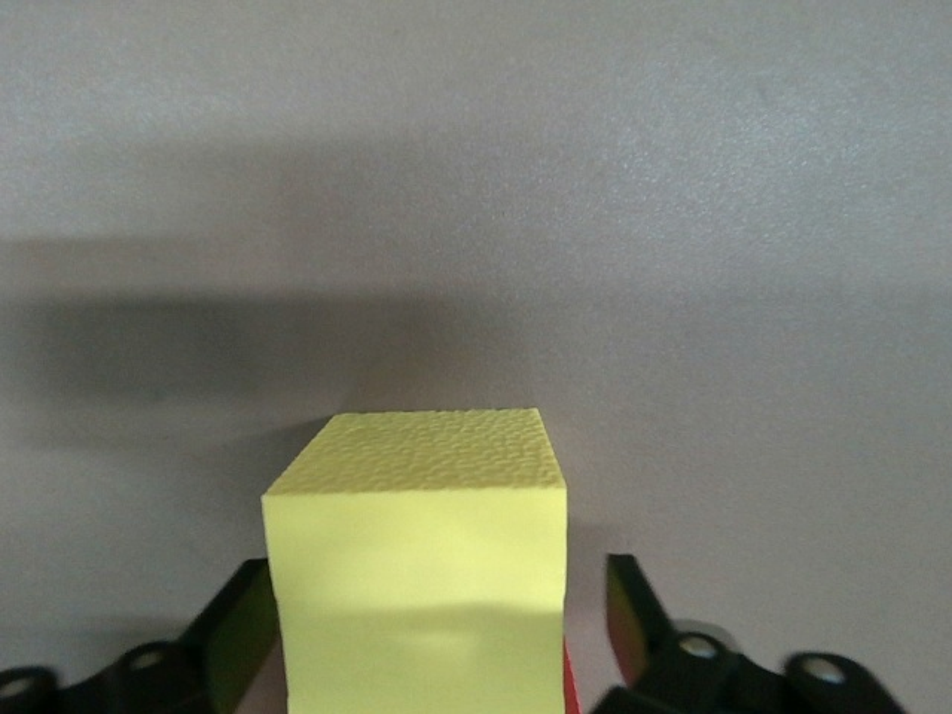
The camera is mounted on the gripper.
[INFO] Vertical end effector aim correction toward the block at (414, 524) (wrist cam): up
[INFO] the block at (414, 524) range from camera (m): 0.112
